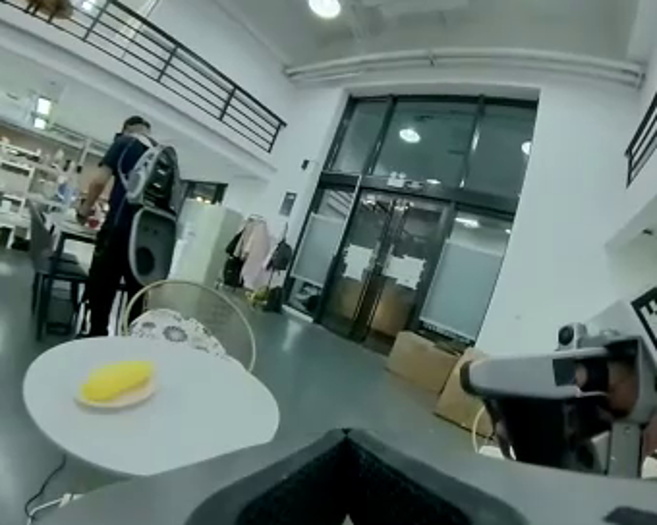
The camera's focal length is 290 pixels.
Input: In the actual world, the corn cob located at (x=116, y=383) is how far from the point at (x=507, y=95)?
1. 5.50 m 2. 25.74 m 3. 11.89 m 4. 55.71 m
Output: 1
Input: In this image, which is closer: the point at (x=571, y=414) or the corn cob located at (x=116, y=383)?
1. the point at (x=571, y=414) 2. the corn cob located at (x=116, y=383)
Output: 1
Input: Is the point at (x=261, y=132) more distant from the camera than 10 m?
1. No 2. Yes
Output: 1
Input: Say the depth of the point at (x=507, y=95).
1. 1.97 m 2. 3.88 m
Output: 2
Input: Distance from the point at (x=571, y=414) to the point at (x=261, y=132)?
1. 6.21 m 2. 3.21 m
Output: 1
